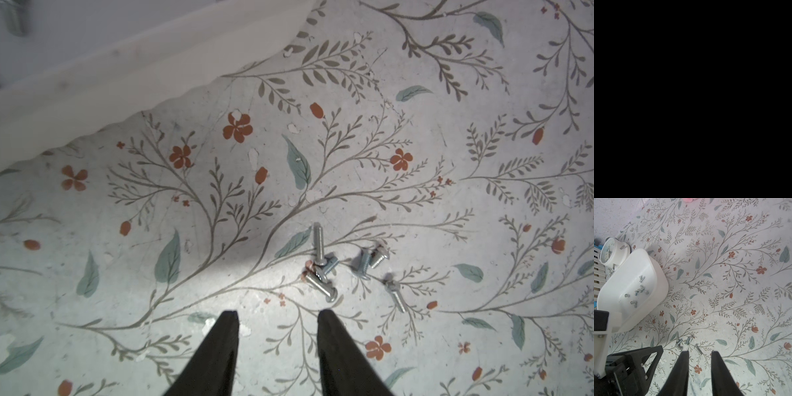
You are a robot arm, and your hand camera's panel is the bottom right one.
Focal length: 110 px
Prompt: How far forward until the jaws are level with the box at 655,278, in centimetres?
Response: 19.6

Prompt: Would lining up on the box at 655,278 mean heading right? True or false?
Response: false

